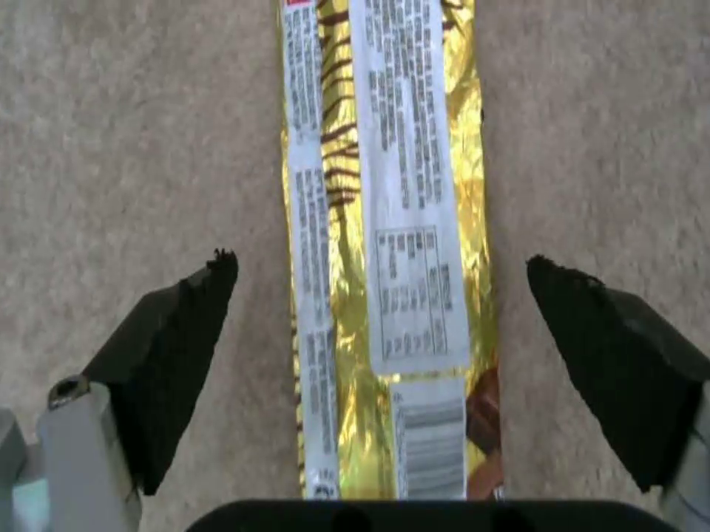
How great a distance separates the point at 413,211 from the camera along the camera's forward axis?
0.12 m

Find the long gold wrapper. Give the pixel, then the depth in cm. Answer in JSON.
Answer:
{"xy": [385, 244], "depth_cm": 12.4}

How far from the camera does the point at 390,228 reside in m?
0.12

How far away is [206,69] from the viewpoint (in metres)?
0.14

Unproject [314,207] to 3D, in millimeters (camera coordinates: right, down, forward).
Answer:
(-15, -16, 128)

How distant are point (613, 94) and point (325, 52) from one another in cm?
10.8

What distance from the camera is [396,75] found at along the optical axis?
0.412ft

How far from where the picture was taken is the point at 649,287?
0.13 m

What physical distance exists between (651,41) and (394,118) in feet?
0.33

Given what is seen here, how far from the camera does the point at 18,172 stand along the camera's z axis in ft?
0.47

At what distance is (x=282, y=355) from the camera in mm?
137

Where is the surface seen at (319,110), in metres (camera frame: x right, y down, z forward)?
(-0.013, -0.042, 0.128)

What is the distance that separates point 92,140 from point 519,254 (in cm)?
16.9

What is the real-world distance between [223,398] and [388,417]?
6.4 cm

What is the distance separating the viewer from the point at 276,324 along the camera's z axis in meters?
0.14
